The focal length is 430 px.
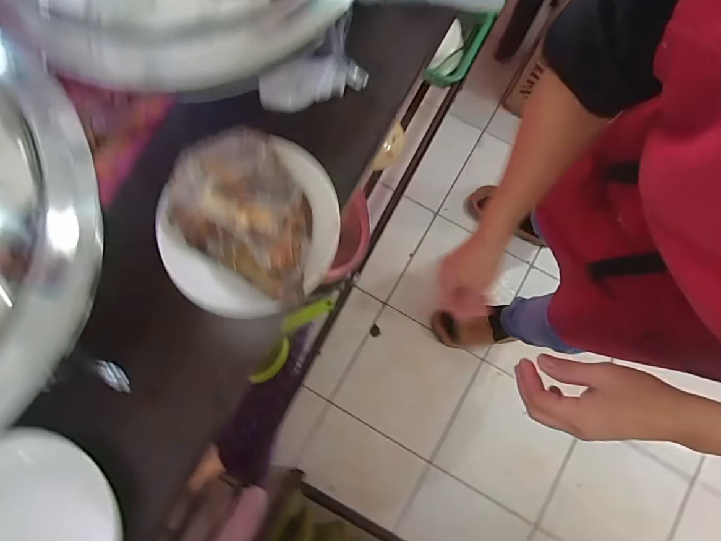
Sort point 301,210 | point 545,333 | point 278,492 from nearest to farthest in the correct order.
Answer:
point 301,210 < point 545,333 < point 278,492

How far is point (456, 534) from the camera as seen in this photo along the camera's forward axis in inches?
42.38

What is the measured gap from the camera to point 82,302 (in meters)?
0.348

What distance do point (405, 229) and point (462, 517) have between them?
781 mm

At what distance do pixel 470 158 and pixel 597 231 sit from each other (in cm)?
75.5

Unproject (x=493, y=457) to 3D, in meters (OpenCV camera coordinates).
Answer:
(0.359, 0.504, 1.149)

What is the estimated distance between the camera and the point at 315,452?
1.099 m

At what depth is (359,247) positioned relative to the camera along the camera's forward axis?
0.939 metres

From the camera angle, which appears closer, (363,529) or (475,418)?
(363,529)

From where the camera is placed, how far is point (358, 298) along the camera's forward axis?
1172 millimetres

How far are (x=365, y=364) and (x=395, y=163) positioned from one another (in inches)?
21.98

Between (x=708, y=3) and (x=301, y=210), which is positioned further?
(x=301, y=210)

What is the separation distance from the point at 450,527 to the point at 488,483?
15.1 centimetres

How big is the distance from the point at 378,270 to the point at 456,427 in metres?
0.475

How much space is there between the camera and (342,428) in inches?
44.43

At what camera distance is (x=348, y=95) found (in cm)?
40.9

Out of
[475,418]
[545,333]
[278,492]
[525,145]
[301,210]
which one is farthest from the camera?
[475,418]

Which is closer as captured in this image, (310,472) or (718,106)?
(718,106)

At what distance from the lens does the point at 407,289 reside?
1187mm

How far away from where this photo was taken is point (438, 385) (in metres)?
1.168

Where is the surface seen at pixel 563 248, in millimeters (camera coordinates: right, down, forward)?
(336, -36, 706)

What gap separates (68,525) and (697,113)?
45.5 centimetres

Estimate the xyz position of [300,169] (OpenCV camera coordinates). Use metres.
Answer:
(-0.052, -0.087, 0.368)
